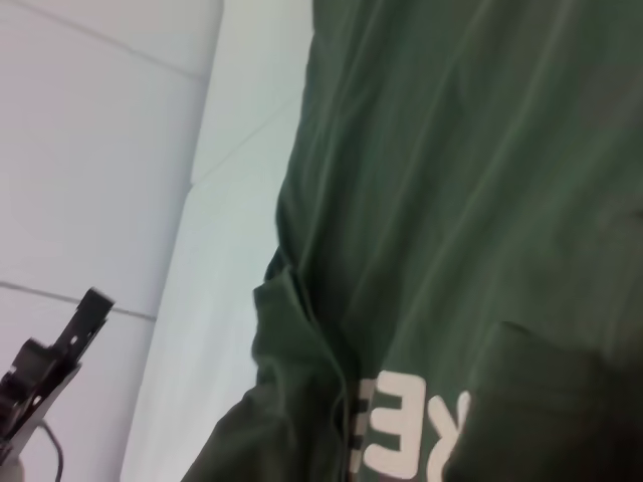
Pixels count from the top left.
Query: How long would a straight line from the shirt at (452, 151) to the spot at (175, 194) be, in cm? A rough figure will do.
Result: 68 centimeters
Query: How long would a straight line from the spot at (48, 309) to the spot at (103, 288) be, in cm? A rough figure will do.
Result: 8 centimeters
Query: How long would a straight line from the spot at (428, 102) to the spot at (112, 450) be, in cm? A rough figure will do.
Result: 69 centimeters
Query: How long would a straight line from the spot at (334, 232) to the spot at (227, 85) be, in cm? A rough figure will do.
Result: 49 centimeters
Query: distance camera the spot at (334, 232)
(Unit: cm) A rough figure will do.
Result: 45 centimeters
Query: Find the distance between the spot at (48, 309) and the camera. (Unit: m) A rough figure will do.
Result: 0.84 meters
